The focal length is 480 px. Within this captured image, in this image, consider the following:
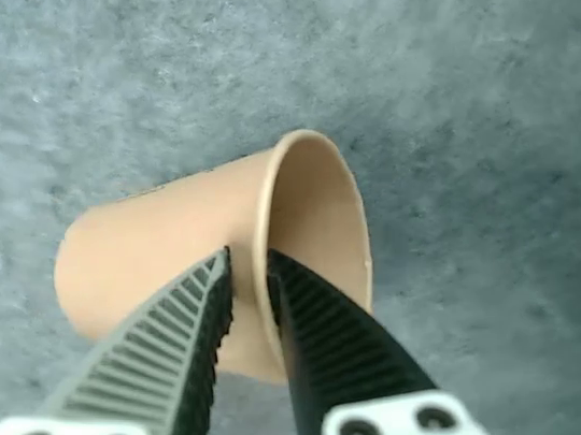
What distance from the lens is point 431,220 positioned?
0.178 metres

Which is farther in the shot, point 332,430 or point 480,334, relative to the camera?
point 480,334

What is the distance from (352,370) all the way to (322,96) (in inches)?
4.29

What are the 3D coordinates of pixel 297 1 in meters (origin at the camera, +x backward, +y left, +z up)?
(-0.168, -0.002, 0.075)

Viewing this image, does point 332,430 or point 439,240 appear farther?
point 439,240

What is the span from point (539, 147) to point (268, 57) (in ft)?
0.329

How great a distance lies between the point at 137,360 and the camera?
91mm

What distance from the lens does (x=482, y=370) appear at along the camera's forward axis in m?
0.186

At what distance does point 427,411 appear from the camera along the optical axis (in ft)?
0.259

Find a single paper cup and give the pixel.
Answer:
(150, 259)

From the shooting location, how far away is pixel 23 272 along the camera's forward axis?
0.628 feet

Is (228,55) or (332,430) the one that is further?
(228,55)

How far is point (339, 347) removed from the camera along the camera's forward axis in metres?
0.096

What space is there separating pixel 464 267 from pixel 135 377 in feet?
0.428

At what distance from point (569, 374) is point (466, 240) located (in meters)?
0.065

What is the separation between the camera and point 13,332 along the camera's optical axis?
0.644 feet

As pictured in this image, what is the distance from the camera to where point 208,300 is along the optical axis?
109 mm

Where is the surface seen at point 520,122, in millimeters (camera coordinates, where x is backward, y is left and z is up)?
(-170, -80, 33)
